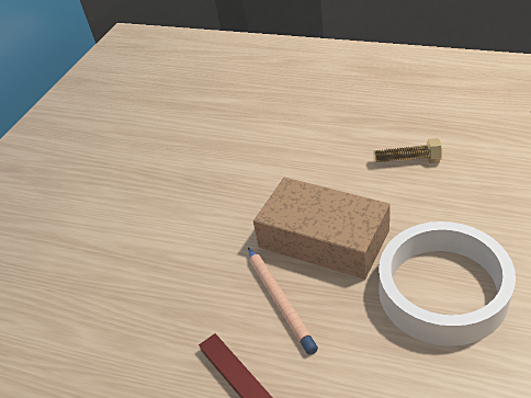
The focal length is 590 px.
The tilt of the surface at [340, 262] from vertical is 0 degrees.
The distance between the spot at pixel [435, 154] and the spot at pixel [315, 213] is 13.3 cm.
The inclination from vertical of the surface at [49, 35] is 0 degrees.
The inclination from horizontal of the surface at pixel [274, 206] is 0 degrees.
